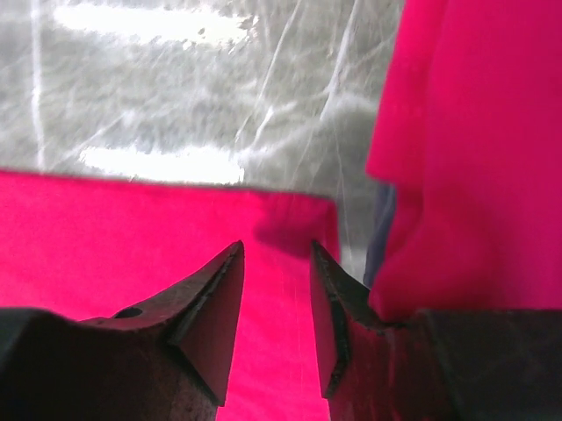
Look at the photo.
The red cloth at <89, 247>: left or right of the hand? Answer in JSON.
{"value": "left"}
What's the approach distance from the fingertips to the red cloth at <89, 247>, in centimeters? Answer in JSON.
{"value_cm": 1.8}
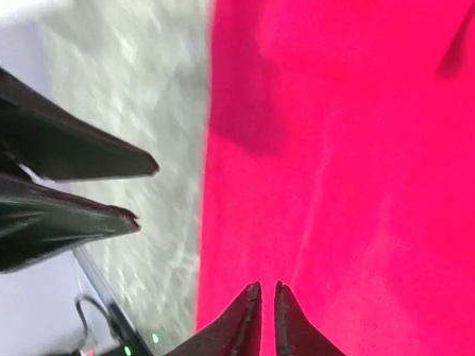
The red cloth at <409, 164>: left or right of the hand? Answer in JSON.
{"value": "right"}
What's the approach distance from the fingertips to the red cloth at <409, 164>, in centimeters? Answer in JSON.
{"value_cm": 3.7}
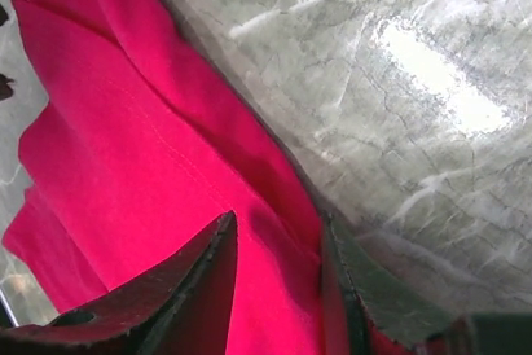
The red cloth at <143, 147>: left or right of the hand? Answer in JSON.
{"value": "left"}
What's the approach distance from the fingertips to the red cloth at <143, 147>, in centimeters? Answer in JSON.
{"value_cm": 4.7}
